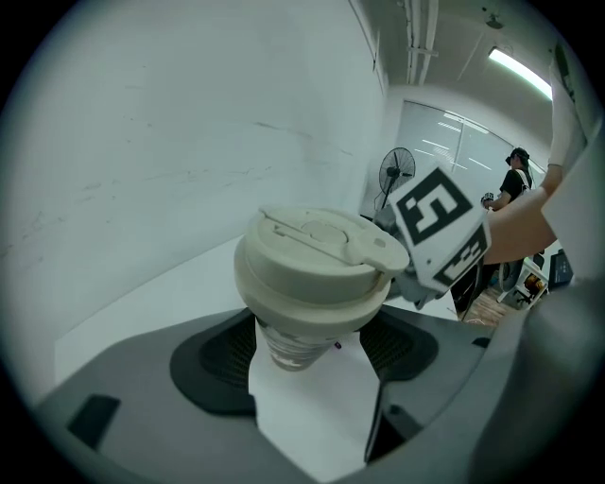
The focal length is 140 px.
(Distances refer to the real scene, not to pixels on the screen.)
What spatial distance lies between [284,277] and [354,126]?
1278 millimetres

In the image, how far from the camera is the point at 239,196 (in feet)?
1.261

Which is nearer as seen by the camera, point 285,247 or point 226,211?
point 285,247

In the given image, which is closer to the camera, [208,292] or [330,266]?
[330,266]

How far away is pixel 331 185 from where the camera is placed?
90.7cm

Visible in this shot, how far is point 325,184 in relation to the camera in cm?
82.7

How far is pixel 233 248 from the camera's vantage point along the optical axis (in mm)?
360

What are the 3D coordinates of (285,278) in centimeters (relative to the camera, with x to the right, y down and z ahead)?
(-0.9, 1.9, 6.8)

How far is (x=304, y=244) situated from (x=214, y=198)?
1.137 ft

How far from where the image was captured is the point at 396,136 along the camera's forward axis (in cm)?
185.1

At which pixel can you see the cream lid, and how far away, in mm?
(317, 235), 89 mm

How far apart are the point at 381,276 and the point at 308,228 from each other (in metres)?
0.054

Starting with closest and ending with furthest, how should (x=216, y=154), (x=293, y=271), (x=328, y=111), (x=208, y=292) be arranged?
(x=293, y=271), (x=208, y=292), (x=216, y=154), (x=328, y=111)

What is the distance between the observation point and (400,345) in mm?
78

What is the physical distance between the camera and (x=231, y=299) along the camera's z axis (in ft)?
0.775

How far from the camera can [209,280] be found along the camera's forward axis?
0.864ft

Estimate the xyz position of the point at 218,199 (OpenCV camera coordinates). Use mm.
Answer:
(-220, -103, 334)

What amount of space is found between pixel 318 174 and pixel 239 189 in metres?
0.470
